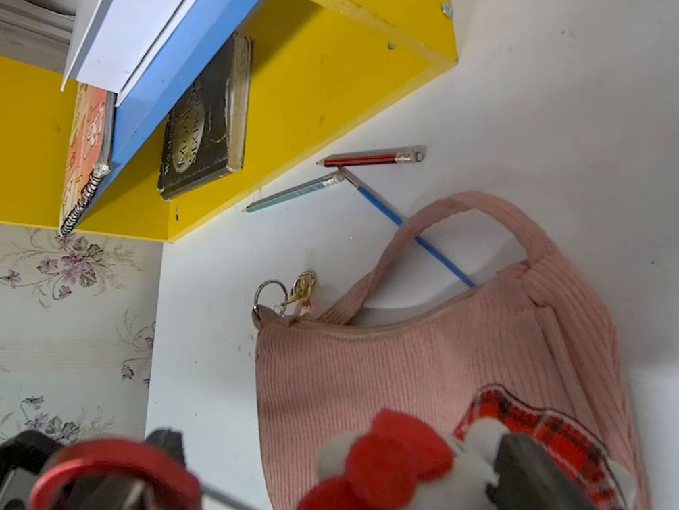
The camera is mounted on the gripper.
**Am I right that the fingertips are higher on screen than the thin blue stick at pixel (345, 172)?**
No

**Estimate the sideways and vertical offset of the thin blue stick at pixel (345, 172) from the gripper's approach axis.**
Right: 1.1 cm, down: 5.8 cm

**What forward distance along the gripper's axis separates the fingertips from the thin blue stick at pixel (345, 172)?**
27.1 cm

